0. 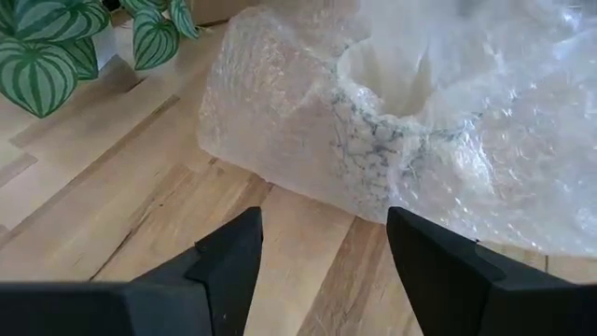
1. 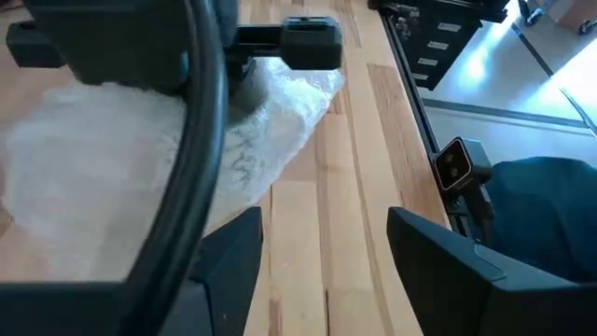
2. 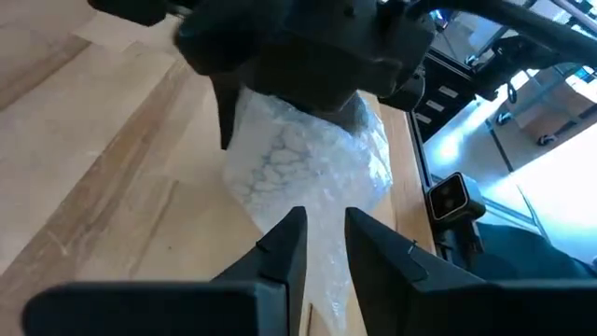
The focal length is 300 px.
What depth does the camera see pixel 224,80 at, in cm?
~17.0 cm
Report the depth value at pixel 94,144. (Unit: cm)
~22.6 cm
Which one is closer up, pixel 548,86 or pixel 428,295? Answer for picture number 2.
pixel 428,295
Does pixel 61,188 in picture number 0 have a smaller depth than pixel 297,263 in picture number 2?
no
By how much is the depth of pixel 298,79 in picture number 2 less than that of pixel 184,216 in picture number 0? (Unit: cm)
11.2 cm
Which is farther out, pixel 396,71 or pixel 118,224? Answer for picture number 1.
pixel 396,71
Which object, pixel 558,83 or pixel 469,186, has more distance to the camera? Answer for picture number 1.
pixel 558,83
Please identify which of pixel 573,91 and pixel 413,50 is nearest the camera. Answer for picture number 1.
pixel 413,50
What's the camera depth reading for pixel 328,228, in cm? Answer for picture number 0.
~22.7 cm
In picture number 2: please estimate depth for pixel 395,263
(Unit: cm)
~6.5 cm
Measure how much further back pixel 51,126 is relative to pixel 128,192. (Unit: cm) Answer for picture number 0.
~4.0 cm
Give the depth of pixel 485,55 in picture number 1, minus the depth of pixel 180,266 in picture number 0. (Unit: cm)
221.0 cm
